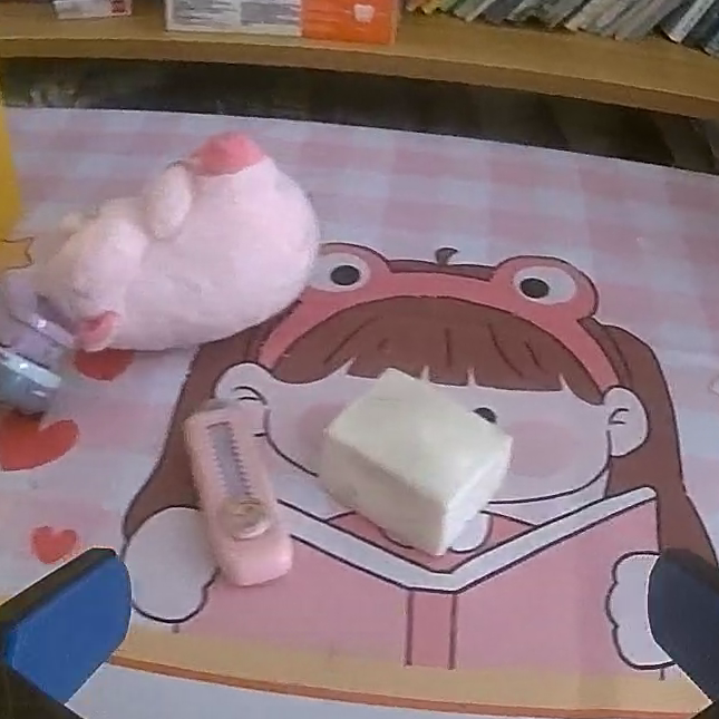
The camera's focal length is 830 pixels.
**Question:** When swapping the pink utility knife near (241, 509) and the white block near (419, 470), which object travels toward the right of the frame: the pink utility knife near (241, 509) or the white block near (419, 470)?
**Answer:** The pink utility knife

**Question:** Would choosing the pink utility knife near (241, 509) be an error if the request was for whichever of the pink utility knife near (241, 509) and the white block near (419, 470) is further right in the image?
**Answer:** Yes

